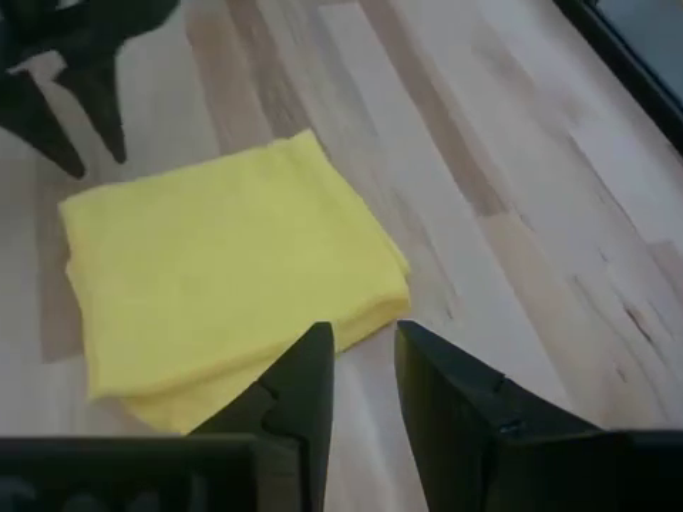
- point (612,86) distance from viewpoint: 472 mm
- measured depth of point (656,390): 319 mm
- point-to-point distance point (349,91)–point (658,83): 302 mm
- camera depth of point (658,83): 457 mm
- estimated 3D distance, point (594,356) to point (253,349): 231 mm
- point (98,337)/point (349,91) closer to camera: point (98,337)
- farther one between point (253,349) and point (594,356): point (594,356)
